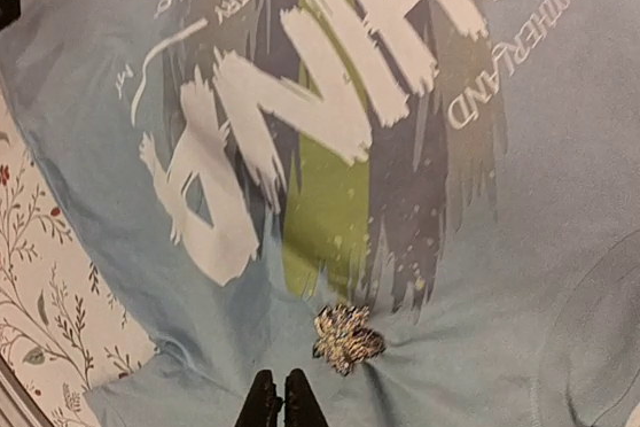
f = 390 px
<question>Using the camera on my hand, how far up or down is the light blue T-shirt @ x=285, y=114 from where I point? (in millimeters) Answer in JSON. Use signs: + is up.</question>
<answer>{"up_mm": 30}</answer>
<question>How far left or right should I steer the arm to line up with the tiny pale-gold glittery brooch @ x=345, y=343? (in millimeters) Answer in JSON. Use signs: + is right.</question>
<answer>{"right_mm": 36}</answer>
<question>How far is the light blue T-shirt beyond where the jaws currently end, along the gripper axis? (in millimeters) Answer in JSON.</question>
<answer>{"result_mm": 149}</answer>
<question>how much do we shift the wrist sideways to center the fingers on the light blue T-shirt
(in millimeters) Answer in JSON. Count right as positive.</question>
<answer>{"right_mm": 5}</answer>
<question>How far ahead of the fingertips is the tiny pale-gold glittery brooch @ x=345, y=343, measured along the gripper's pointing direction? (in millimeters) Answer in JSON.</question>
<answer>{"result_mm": 76}</answer>
